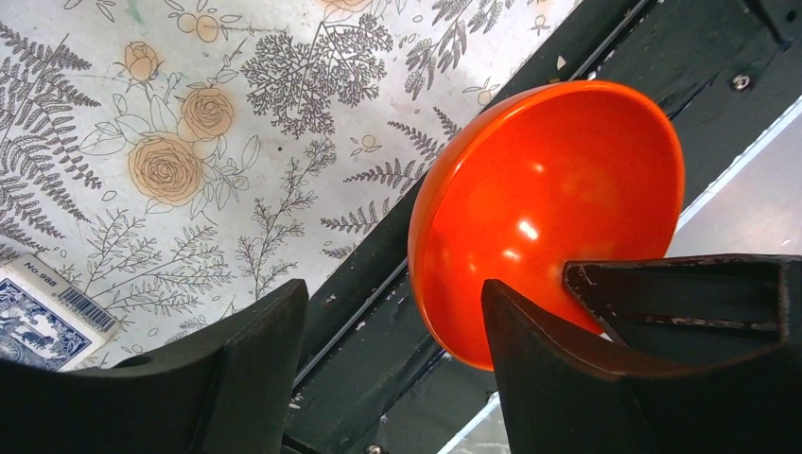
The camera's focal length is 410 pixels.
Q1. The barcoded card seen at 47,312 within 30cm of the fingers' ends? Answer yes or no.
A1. Yes.

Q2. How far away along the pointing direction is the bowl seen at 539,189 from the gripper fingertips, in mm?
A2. 49

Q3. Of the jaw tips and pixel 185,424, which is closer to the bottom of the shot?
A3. Pixel 185,424.

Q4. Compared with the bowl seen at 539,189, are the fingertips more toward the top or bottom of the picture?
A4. Bottom.

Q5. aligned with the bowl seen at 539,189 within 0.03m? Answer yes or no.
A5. No.

